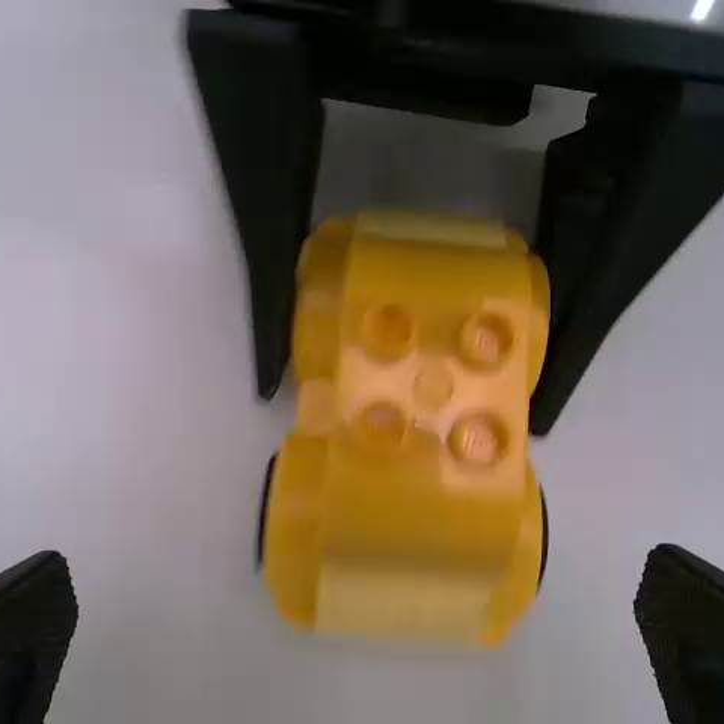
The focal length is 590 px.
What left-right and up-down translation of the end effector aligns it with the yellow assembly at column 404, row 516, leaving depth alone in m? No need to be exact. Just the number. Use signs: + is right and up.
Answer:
(0.01, 0.01)
